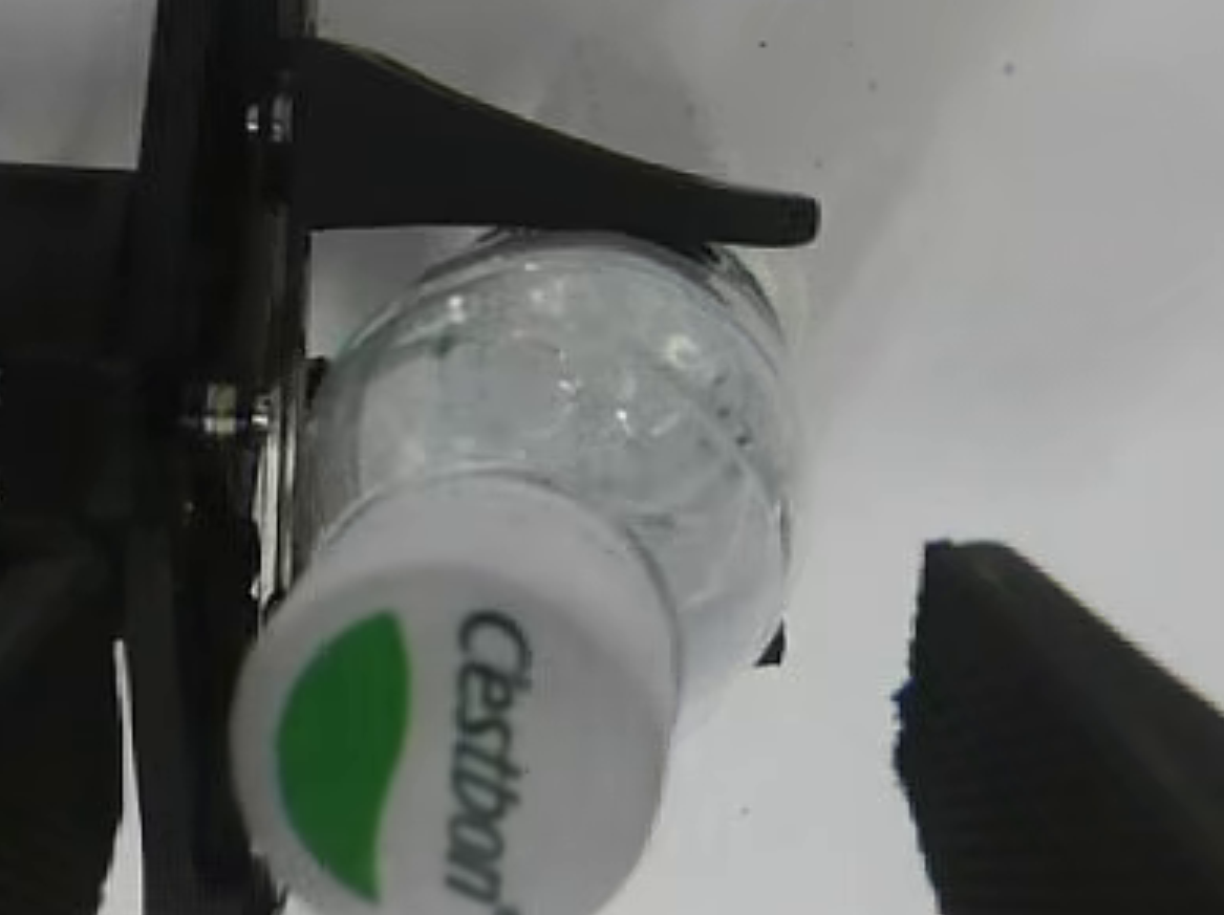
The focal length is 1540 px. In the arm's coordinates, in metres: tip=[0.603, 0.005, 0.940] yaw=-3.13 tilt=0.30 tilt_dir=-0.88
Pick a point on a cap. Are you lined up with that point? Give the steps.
Cap: pixel (492, 856)
Where the gripper would land: (518, 664)
Gap right in the picture ~ 0.002 m
Gap up in the picture ~ -0.007 m
Picture right, in the arm's axes = (cos(yaw), sin(yaw)) = (cos(-3.13), sin(-3.13)) = (-1.000, -0.012)
Picture up, in the arm's axes = (-sin(yaw), cos(yaw)) = (0.012, -1.000)
Move = gap right * picture right + gap up * picture up = 0.002 * (-1.000, -0.012) + (-0.007) * (0.012, -1.000) = (-0.002, 0.007) m
Goal = tip + move = (0.603, 0.005) + (-0.002, 0.007) = (0.601, 0.012) m
Length of the move = sqrt((-0.002)**2 + 0.007**2) = 0.007 m
Lined up (within 0.02 m)? 0.007 < 0.02, so yes
